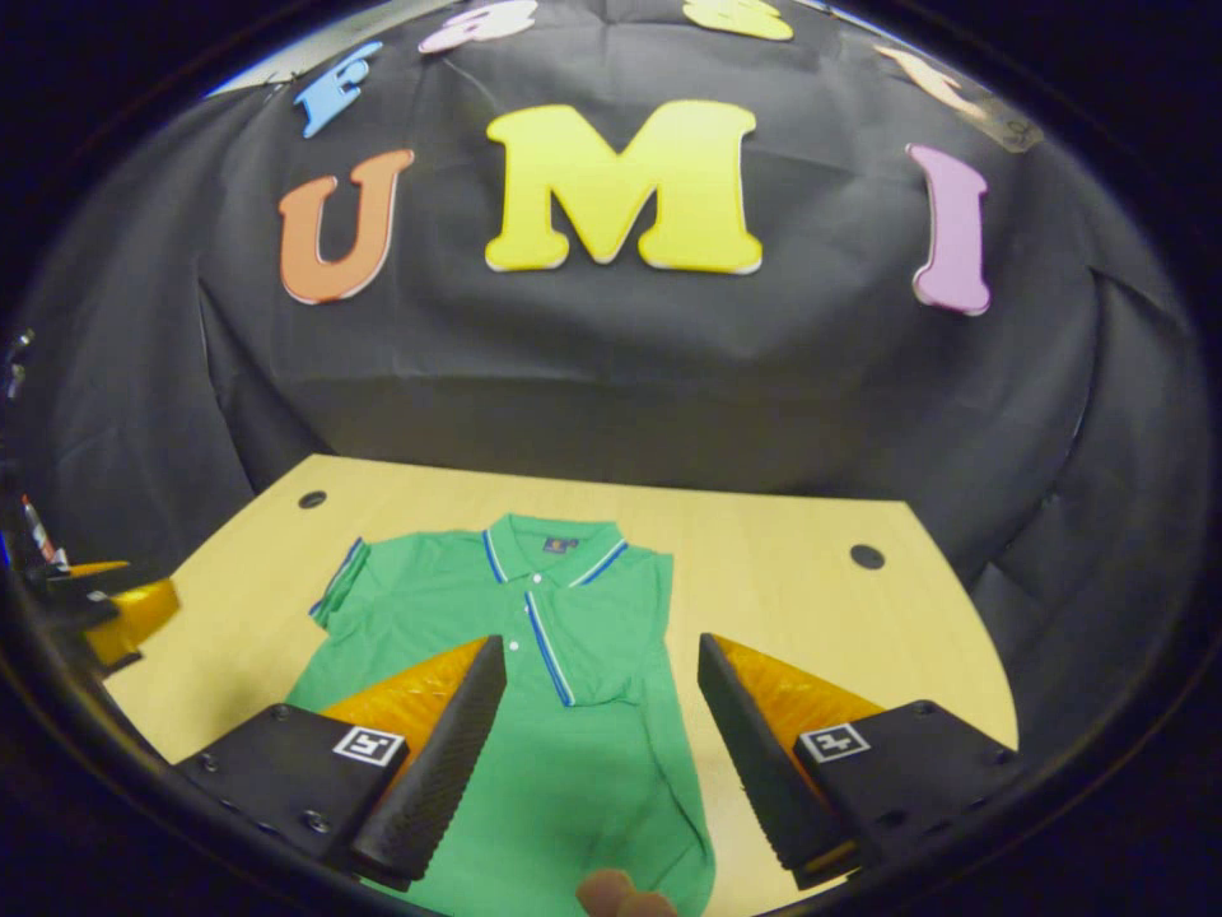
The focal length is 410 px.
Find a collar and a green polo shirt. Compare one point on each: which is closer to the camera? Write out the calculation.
Collar: at (570, 568), depth ≈ 45.9 cm
Green polo shirt: at (400, 613), depth ≈ 37.1 cm
Compare the depths: 37.1 < 45.9
Answer: green polo shirt
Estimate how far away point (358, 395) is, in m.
0.588
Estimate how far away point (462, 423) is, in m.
0.601
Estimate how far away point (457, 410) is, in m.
0.587
